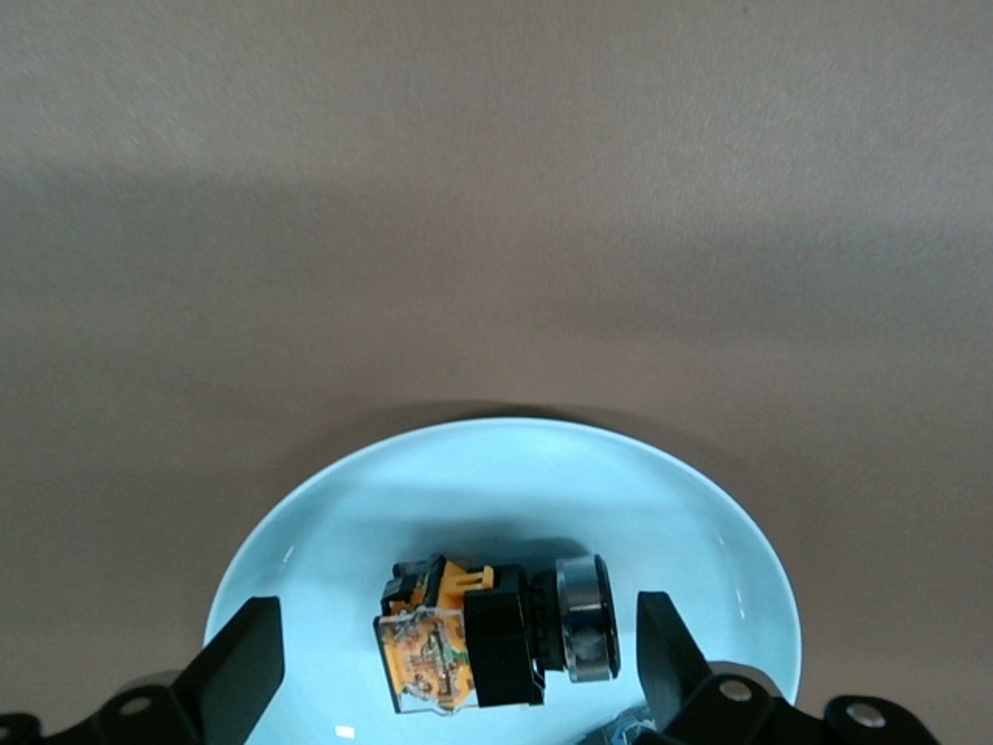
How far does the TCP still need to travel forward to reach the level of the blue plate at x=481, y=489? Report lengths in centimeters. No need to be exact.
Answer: 2 cm
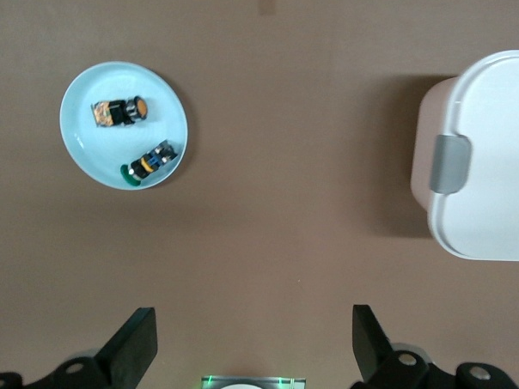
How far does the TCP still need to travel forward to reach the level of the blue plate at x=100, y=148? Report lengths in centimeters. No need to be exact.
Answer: 35 cm
